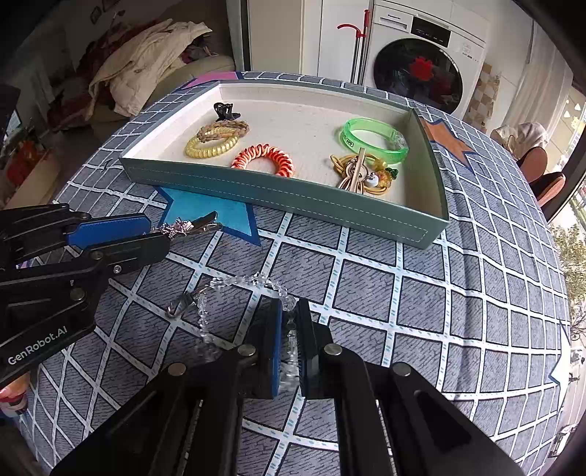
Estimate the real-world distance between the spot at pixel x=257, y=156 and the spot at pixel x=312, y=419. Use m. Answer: 0.202 m
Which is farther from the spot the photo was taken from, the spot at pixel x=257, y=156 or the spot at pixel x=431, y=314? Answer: The spot at pixel x=257, y=156
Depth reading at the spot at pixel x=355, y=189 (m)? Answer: 0.169 m
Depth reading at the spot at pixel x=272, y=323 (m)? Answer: 0.097 m
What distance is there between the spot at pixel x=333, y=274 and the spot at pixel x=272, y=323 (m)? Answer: 0.059 m
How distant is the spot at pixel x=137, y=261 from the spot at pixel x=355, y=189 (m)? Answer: 0.160 m
